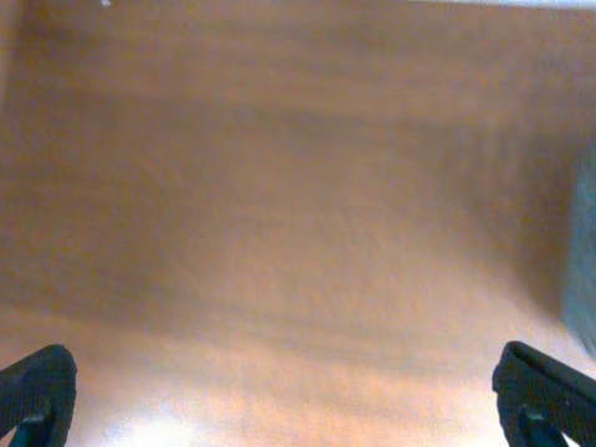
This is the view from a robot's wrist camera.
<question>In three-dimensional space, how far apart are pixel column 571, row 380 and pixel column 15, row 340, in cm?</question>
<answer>Roughly 56.4 cm.</answer>
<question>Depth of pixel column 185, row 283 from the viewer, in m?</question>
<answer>0.455 m from the camera.</answer>
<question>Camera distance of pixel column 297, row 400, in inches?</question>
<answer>Looks like 16.7 in.</answer>
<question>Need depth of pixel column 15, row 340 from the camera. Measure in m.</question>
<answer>Its depth is about 0.472 m.</answer>
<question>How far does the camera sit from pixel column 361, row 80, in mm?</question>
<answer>Around 457 mm.</answer>
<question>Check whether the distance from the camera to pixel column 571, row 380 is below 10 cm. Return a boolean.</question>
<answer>true</answer>
